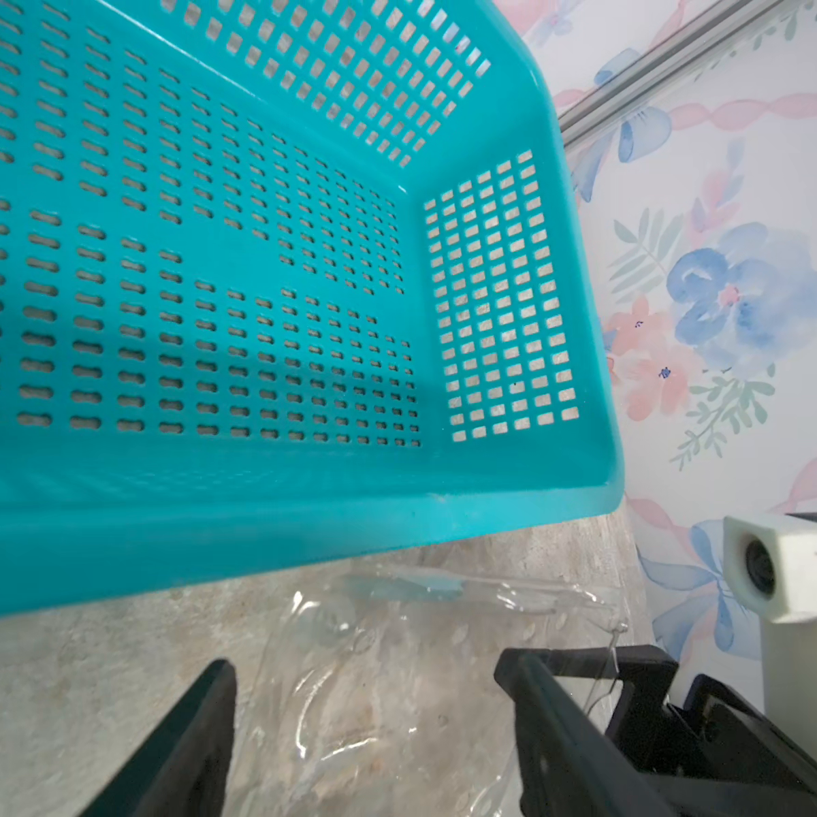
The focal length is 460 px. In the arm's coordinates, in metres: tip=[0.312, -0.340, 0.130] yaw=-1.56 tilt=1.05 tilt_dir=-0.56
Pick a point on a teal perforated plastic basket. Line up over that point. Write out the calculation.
Teal perforated plastic basket: pixel (167, 316)
Going straight down, the gripper lands at: (168, 639)
Error right in the image ≈ -0.021 m
Error up in the image ≈ 0.121 m
Image right, in the arm's axes = (cos(yaw), sin(yaw)) = (cos(-1.56), sin(-1.56)) = (0.011, -1.000)
Image up, in the arm's axes = (-sin(yaw), cos(yaw)) = (1.000, 0.011)
Move = error right × image right + error up × image up = -0.021 × (0.011, -1.000) + 0.121 × (1.000, 0.011) = (0.121, 0.022) m
New position = tip + move = (0.312, -0.340) + (0.121, 0.022) = (0.433, -0.318) m
Length of the move = √(0.121² + 0.022²) = 0.123 m
Lined up already (within 0.02 m)? 0.123 ≥ 0.02, so no
